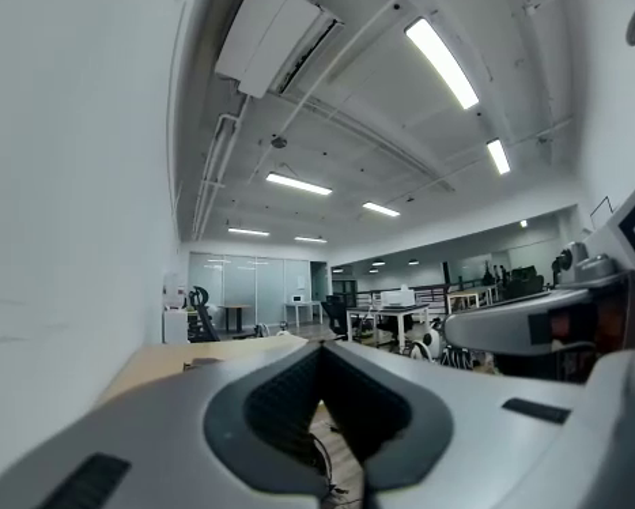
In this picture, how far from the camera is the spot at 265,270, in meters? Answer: 5.076 m
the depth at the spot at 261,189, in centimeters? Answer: 435.0 cm
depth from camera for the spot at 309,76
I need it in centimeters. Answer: 175.0 cm
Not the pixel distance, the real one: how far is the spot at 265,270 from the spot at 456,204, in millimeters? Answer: 5036 mm
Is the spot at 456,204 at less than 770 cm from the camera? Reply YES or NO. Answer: YES
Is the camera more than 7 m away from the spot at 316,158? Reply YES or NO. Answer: NO
